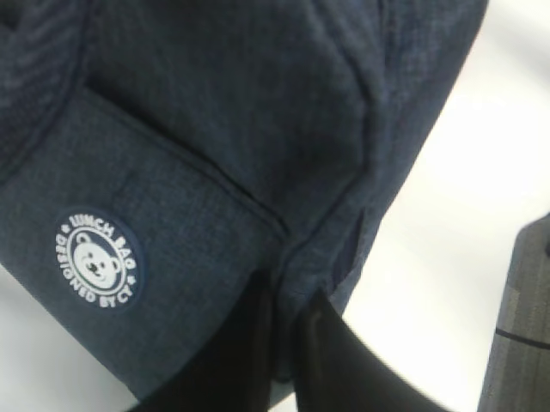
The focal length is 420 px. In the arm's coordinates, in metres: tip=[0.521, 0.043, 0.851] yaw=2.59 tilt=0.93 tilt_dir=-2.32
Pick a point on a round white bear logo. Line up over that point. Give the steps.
Round white bear logo: pixel (99, 262)
Going straight down, the gripper lands at: (222, 364)
Offset right in the picture ~ -0.053 m
Offset up in the picture ~ 0.012 m
Picture right, in the arm's axes = (cos(yaw), sin(yaw)) = (cos(2.59), sin(2.59)) = (-0.852, 0.524)
Picture up, in the arm's axes = (-sin(yaw), cos(yaw)) = (-0.524, -0.852)
Move = offset right * picture right + offset up * picture up = -0.053 * (-0.852, 0.524) + 0.012 * (-0.524, -0.852) = (0.039, -0.038) m
New position = tip + move = (0.521, 0.043) + (0.039, -0.038) = (0.560, 0.005) m
Length of the move = sqrt(0.039**2 + (-0.038)**2) = 0.054 m
Lined up to begin with (within 0.02 m)? 0.054 >= 0.02, so no
